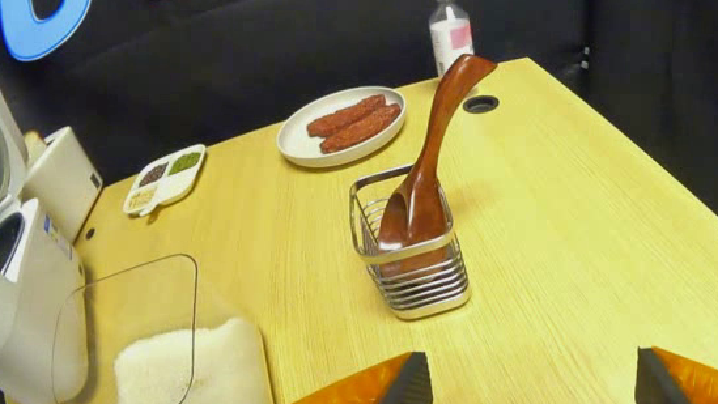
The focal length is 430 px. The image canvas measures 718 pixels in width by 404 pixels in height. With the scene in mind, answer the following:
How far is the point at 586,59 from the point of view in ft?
2.864

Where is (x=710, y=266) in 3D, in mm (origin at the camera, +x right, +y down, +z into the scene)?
(299, 73, 267)

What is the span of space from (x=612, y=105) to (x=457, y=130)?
561 mm

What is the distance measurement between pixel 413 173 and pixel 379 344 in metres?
0.164

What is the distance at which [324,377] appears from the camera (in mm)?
327

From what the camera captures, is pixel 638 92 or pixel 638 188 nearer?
pixel 638 188

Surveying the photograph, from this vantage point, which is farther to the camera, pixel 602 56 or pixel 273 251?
pixel 602 56

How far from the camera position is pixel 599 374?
0.244m

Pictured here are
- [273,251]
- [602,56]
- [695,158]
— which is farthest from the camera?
[602,56]

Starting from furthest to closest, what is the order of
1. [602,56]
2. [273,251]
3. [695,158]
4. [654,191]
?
[602,56] > [695,158] > [273,251] > [654,191]

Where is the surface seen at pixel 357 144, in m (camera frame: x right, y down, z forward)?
(-0.004, -0.085, 0.556)

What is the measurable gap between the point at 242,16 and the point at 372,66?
11.66 inches

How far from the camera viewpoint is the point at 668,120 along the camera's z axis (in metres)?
0.689

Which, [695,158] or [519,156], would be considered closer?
[519,156]

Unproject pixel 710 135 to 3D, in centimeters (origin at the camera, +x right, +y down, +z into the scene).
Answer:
(67.8, -14.9, 59.7)

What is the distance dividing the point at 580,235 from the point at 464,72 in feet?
0.676

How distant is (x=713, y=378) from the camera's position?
0.270 feet

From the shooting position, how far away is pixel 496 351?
29.4 centimetres

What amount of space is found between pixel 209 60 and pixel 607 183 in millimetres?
738

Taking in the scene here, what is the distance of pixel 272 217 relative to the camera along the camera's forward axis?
20.71 inches

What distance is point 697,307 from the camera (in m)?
0.246

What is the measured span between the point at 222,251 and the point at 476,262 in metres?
0.311

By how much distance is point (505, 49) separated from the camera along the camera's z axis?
831 millimetres
